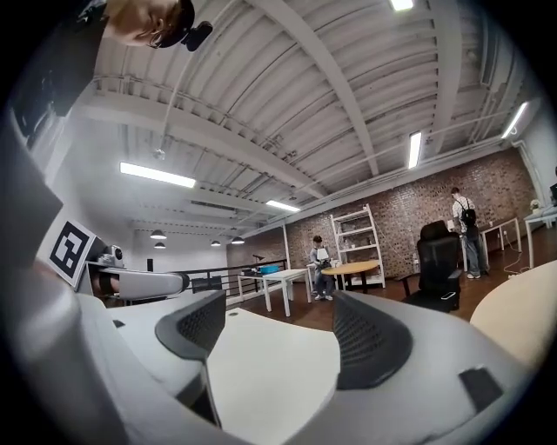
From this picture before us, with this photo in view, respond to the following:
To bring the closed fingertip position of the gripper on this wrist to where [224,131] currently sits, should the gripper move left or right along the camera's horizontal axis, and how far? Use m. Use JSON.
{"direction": "left", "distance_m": 0.805}

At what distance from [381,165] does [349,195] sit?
125.9 cm

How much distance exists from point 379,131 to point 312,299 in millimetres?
3884

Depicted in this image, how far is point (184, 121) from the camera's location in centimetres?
115.2

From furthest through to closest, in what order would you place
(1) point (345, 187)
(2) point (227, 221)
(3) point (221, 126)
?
(2) point (227, 221) → (1) point (345, 187) → (3) point (221, 126)

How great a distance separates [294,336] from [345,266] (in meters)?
2.257

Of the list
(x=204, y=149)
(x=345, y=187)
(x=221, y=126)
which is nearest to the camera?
(x=221, y=126)

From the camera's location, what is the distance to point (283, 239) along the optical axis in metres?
5.367

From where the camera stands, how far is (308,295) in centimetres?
273.0

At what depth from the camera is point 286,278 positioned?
231.3 centimetres

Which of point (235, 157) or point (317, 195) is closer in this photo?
point (235, 157)

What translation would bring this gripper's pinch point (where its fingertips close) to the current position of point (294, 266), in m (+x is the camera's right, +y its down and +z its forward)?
(0.557, 1.533, 4.766)

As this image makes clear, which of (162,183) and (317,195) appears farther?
(317,195)

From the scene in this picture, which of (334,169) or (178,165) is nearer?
(178,165)

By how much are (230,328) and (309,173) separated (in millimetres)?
3321

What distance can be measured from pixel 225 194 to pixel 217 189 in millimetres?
313

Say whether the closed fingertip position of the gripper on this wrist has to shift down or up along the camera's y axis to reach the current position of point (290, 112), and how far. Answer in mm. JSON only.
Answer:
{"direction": "up", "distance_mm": 1673}

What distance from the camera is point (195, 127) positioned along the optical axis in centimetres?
126.2

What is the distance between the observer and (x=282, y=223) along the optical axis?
5.332m

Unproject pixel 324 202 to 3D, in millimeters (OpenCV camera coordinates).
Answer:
(1477, -739, 4258)

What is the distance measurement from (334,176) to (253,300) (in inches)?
161.27

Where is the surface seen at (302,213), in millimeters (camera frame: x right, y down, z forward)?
(823, -427, 4807)

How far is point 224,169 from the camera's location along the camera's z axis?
251.7cm

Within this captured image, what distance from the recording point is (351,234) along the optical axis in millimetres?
3337

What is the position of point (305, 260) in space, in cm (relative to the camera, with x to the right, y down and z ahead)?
(92.3, 127.4, 458.7)

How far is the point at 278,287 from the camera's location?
443.9 centimetres

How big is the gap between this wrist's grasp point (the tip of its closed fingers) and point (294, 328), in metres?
0.622
